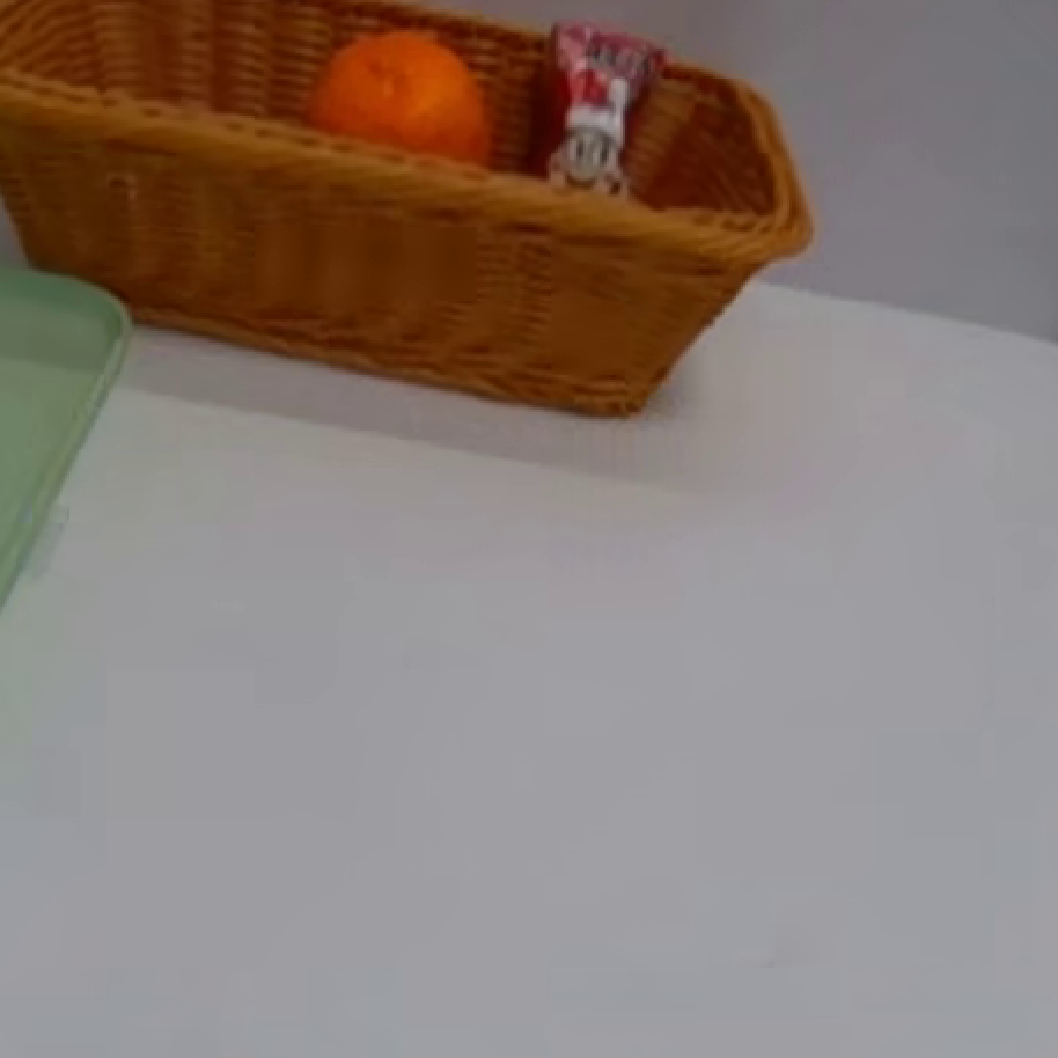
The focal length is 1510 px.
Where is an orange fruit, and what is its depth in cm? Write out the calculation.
Location: (397, 98)
Endpoints: (325, 72), (484, 105)
Size in pixels = √((484 - 325)² + (105 - 72)²) = 162 px
Actual size ≈ 5.9 cm
Depth = focal length × actual size / size in pixels = 1510 × 5.9 / 162 = 55.0 cm
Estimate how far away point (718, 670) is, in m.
0.425
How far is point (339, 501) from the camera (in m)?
0.461
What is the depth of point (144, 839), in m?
0.334
